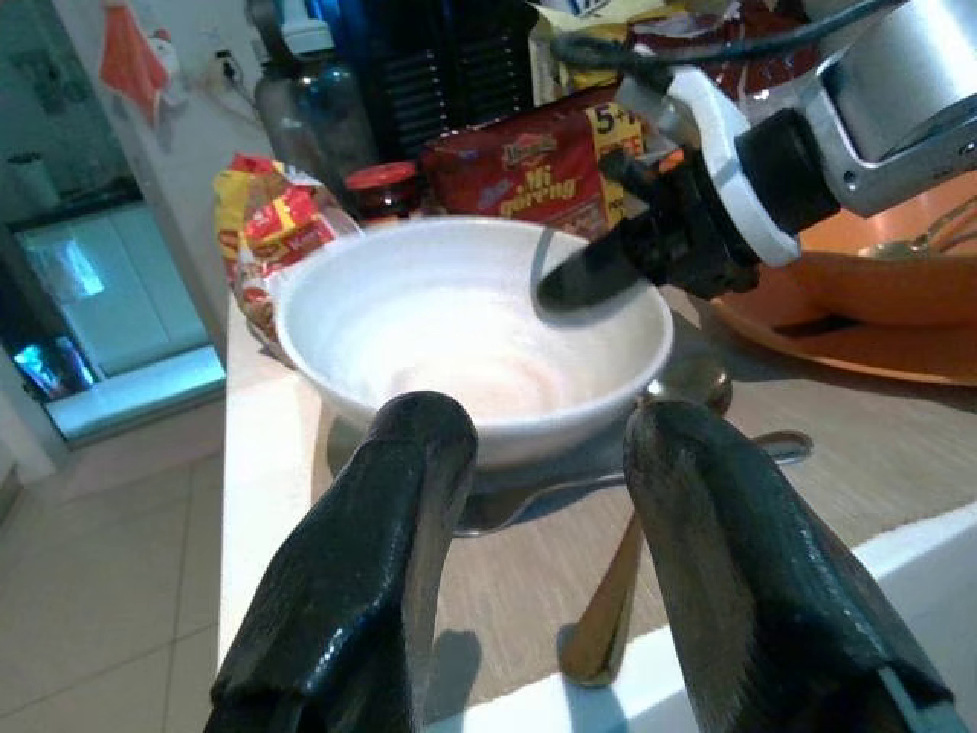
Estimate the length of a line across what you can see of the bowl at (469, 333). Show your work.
Real size ≈ 16.5 cm
Edges: (288, 279), (645, 387)
Size in pixels = √((645 - 288)² + (387 - 279)²) = 373 px
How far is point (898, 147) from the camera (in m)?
0.210
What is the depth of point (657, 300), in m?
0.276
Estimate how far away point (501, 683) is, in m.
0.202
